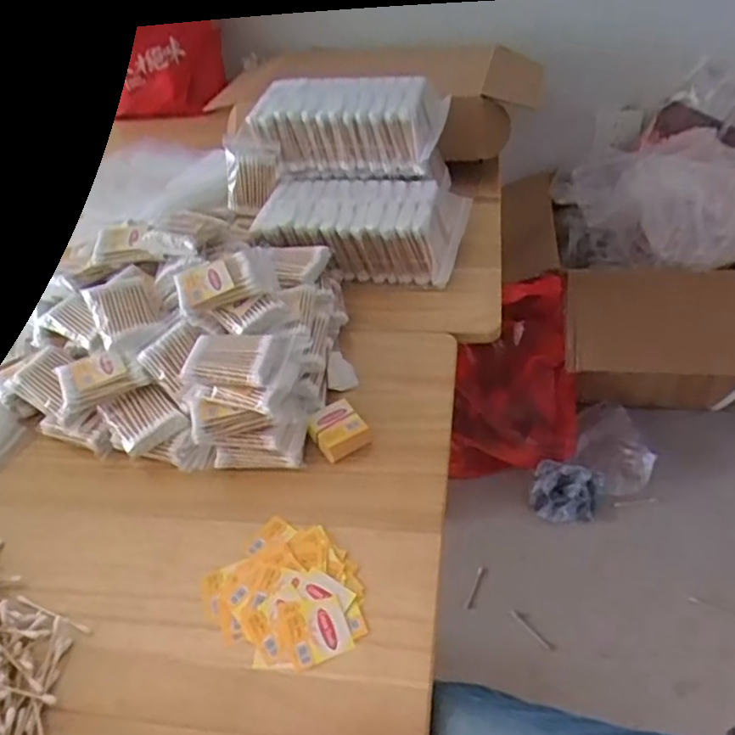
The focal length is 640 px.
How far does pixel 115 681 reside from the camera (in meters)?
0.432

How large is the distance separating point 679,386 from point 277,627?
33.55 inches

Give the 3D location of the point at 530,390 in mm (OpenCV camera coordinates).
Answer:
(287, 41, 1134)

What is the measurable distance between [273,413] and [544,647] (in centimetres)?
64.0

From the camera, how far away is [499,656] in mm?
919

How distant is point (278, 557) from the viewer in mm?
481

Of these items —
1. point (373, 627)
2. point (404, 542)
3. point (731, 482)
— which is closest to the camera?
point (373, 627)

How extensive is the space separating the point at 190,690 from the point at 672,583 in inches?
31.30

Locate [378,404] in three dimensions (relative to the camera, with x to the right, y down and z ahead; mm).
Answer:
(10, 34, 590)

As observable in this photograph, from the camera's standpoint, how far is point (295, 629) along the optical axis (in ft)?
1.449

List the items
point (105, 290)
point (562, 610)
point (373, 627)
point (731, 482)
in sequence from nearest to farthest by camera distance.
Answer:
point (373, 627)
point (105, 290)
point (562, 610)
point (731, 482)

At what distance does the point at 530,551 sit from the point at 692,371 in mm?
380

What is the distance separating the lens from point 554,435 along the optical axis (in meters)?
1.146

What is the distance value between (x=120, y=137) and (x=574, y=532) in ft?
3.274

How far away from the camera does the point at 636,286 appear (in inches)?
39.32

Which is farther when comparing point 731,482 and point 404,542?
point 731,482

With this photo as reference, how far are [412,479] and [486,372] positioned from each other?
612mm

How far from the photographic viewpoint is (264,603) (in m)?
0.456

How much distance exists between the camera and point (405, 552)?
0.481 metres

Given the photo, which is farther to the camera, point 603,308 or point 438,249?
point 603,308

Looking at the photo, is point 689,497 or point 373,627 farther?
point 689,497

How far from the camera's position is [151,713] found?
41.5 centimetres

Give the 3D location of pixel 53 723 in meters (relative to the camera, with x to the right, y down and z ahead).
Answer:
(-0.201, 0.228, 0.413)
